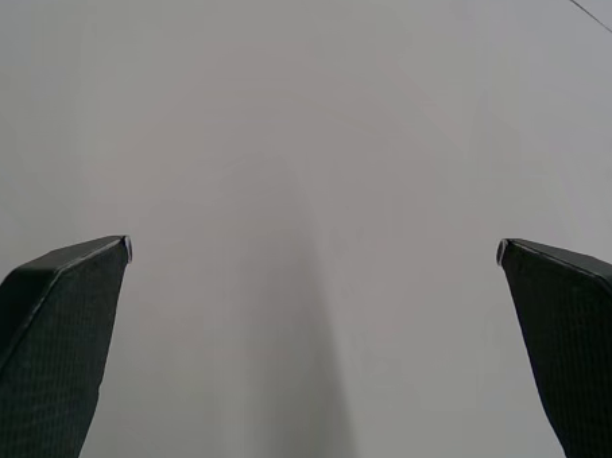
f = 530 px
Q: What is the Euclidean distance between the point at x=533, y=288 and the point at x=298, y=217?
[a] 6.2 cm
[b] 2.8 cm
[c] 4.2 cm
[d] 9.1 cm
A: d
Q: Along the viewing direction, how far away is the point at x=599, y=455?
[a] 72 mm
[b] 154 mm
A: a
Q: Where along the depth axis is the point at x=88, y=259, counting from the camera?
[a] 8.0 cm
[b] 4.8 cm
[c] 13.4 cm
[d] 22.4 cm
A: a
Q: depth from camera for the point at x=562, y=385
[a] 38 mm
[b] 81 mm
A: b
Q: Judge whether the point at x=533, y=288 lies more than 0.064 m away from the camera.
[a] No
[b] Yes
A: b
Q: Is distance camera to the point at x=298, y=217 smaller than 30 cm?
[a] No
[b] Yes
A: b
